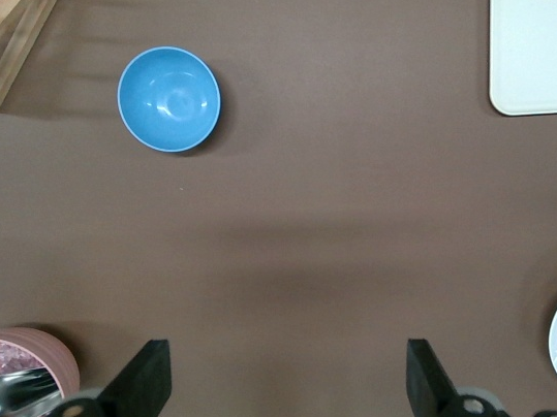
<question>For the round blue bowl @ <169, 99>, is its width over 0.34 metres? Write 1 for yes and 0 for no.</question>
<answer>0</answer>
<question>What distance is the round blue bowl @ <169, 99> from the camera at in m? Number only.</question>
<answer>0.562</answer>
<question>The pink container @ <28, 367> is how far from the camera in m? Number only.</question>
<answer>0.592</answer>
